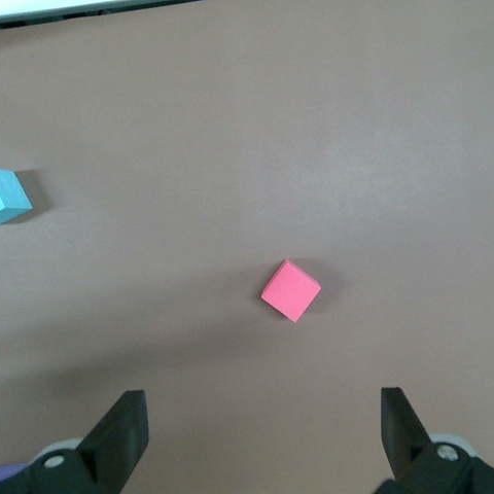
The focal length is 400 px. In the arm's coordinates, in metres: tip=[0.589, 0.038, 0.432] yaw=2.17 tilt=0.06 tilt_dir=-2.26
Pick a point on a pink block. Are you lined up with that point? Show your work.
Pink block: pixel (290, 290)
Where the gripper would land: (286, 277)
Offset right in the picture ≈ 0.006 m
Offset up in the picture ≈ -0.018 m
Picture right, in the arm's axes = (cos(yaw), sin(yaw)) = (cos(2.17), sin(2.17)) = (-0.564, 0.826)
Picture up, in the arm's axes = (-sin(yaw), cos(yaw)) = (-0.826, -0.564)
Move = offset right × picture right + offset up × picture up = 0.006 × (-0.564, 0.826) + (-0.018) × (-0.826, -0.564) = (0.011, 0.015) m
Target = tip + move = (0.589, 0.038) + (0.011, 0.015) = (0.600, 0.053) m
Distance to move = √(0.011² + 0.015²) = 0.019 m
Lined up (within 0.02 m)? 0.019 < 0.02, so yes
